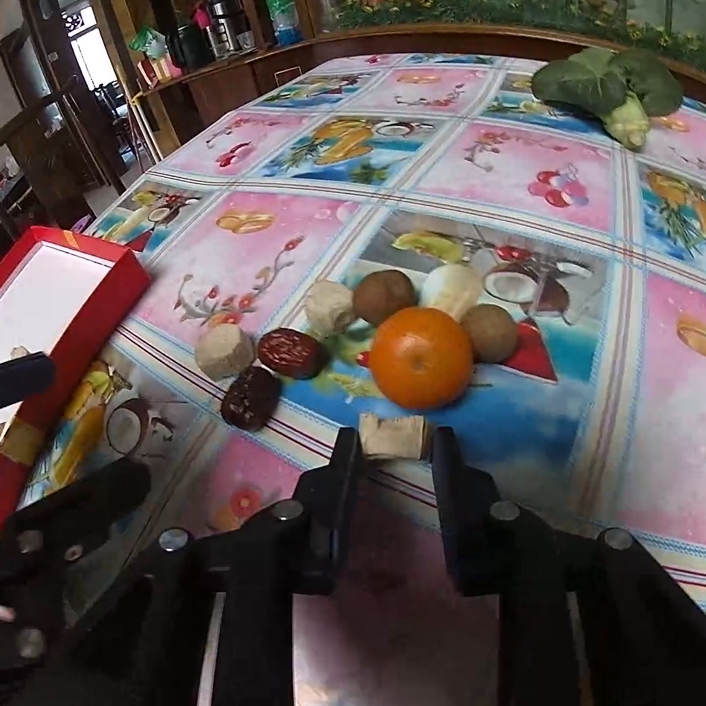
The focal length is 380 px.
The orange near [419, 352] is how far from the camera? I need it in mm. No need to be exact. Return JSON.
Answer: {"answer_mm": 117}
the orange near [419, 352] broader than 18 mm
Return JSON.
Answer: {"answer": true}
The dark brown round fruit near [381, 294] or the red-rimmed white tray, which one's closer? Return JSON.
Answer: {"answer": "dark brown round fruit"}
